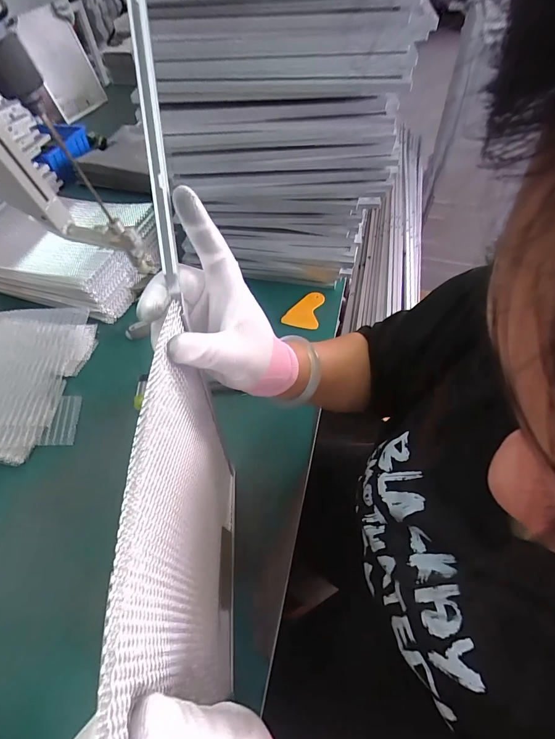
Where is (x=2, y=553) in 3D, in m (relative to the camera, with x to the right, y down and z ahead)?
(-0.366, 0.247, 0.458)

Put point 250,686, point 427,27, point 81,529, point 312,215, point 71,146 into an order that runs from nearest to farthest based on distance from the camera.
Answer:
1. point 250,686
2. point 427,27
3. point 81,529
4. point 312,215
5. point 71,146

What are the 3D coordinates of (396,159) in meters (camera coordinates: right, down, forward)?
(0.174, -0.307, 0.536)

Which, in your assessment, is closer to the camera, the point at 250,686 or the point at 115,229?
the point at 115,229

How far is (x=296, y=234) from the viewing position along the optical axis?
673 mm

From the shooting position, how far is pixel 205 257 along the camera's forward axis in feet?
0.831

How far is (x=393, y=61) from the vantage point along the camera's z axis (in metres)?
0.431

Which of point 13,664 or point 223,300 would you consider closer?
point 223,300

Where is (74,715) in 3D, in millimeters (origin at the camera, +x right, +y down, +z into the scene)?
(-217, 372, 361)

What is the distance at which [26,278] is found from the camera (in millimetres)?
680

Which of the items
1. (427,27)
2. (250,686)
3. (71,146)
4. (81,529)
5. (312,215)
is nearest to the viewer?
(250,686)

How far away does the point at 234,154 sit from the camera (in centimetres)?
53.2

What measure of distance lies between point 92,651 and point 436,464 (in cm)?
45.6

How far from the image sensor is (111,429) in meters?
0.566

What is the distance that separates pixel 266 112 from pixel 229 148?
0.069 m

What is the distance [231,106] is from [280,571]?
0.620 m

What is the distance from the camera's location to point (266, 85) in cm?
45.9

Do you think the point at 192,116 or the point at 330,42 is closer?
the point at 330,42

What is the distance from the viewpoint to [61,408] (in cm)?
56.6

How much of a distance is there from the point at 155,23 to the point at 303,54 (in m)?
0.176

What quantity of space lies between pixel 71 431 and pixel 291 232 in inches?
20.02

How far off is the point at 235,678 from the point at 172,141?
2.252 ft

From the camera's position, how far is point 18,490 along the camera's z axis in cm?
50.0
